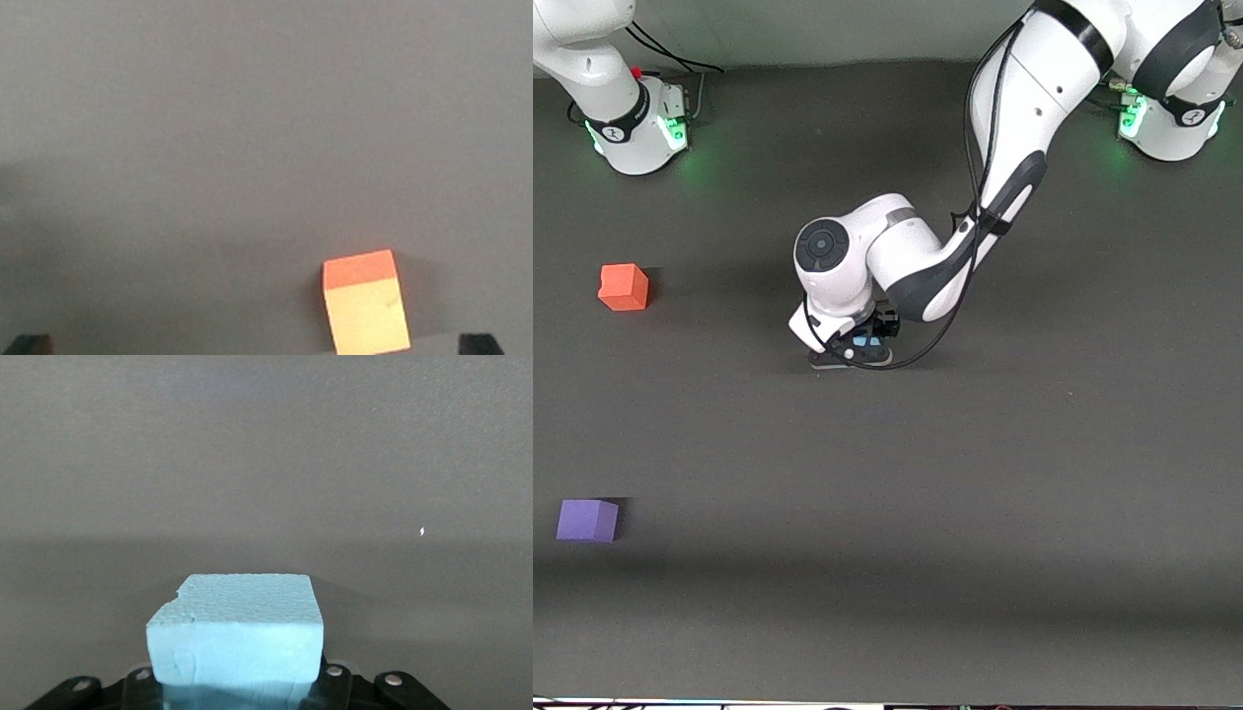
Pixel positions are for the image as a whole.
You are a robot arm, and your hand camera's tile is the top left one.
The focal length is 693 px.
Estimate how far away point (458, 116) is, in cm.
58.9
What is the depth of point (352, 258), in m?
0.62
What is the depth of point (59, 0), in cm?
58.6
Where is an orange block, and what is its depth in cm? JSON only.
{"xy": [366, 306], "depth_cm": 57.7}
